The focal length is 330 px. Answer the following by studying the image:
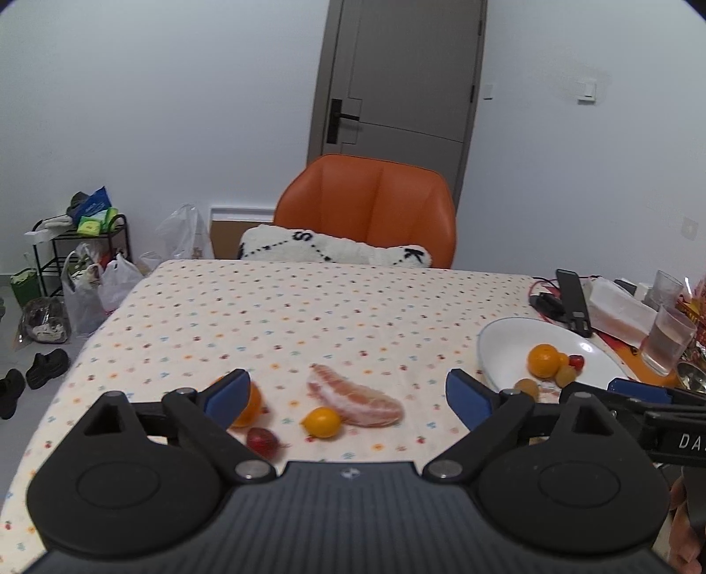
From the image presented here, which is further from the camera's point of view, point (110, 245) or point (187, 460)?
point (110, 245)

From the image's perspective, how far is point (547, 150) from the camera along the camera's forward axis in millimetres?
1064

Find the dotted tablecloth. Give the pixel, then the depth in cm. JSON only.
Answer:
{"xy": [309, 309], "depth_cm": 40.5}

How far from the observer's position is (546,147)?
107.3 cm

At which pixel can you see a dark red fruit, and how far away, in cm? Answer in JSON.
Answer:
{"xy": [261, 439], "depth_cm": 20.3}

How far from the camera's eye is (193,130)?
4.479 ft

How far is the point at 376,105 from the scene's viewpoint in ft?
4.818

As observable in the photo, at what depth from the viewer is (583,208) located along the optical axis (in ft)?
3.023

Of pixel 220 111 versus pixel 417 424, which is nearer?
pixel 417 424

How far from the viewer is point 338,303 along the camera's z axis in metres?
0.427

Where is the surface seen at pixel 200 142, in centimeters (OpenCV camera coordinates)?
(-75.8, -77.0, 140.2)

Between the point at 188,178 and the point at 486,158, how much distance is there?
5.068ft

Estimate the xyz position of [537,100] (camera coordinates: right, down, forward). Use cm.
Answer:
(80.7, -84.0, 106.5)

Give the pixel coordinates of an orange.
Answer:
(249, 412)

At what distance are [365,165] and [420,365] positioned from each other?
2.241 feet

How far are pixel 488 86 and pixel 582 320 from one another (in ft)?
5.059

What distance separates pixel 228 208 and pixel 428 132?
1.135m

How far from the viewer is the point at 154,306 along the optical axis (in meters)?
0.355

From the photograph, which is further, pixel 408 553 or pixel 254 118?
pixel 254 118

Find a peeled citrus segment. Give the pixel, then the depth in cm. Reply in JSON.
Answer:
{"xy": [357, 402], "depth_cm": 24.9}

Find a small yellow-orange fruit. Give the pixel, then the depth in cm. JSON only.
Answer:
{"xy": [321, 422], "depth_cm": 23.0}

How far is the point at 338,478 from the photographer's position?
57 millimetres
